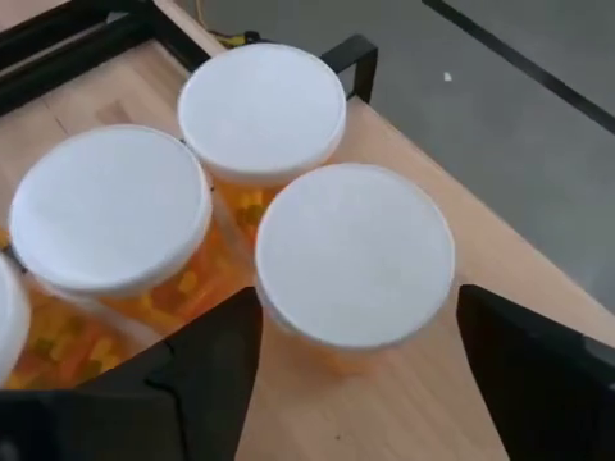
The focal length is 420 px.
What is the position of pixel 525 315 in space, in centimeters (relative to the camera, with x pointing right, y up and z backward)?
(4.5, -1.8, -8.3)

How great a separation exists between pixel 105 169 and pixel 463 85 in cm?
161.4

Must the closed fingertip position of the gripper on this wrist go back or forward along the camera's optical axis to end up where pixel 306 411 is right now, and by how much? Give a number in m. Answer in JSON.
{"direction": "forward", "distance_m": 0.161}

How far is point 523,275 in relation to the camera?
0.307 m

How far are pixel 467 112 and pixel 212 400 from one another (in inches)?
61.34

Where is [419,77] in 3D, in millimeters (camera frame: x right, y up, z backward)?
(414, 562, -1513)

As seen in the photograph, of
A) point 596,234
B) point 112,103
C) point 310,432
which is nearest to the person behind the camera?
point 310,432

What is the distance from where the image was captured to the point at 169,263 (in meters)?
0.093

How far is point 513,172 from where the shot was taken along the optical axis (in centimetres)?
133.9

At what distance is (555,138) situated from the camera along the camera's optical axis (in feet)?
4.579

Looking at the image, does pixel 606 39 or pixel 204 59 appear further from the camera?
pixel 606 39

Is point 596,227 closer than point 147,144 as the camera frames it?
No

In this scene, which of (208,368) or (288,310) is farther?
(288,310)

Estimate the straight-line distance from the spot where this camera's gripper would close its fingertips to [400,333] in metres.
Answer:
0.020

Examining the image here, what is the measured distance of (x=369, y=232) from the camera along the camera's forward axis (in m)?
0.099

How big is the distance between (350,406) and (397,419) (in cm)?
3.2

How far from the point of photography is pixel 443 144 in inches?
54.67

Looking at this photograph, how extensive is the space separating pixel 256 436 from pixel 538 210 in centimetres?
128.4

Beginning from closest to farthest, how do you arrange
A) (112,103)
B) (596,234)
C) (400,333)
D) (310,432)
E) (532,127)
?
1. (400,333)
2. (310,432)
3. (112,103)
4. (596,234)
5. (532,127)

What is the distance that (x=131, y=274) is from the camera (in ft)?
0.295

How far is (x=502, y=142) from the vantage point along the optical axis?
1389 millimetres

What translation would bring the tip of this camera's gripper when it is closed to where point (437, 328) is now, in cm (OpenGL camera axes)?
(7.7, -5.1, -18.4)

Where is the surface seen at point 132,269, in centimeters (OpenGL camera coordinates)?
(-3.7, -0.8, -9.0)

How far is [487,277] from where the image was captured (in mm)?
307

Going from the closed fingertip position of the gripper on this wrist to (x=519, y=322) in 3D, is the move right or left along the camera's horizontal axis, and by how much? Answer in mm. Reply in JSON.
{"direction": "right", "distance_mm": 26}

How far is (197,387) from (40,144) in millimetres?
380

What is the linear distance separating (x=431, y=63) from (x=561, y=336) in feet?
5.448
